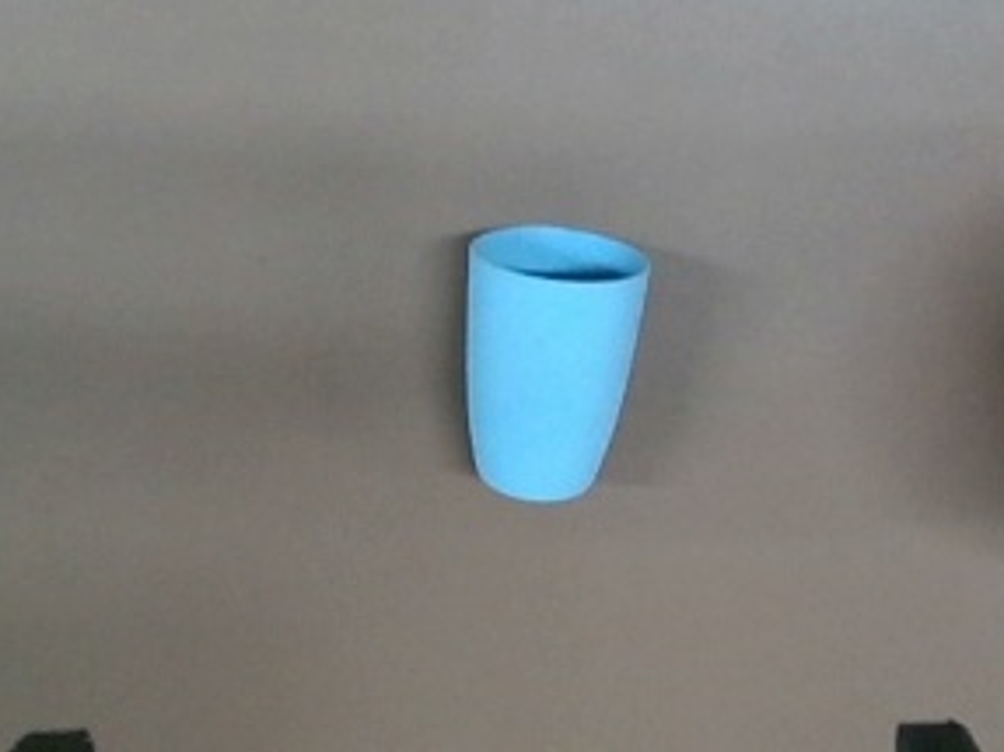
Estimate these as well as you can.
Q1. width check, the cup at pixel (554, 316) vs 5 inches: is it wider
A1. No.

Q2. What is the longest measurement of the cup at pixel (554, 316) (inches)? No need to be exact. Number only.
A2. 5

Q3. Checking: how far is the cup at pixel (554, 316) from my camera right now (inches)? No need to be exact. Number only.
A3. 22

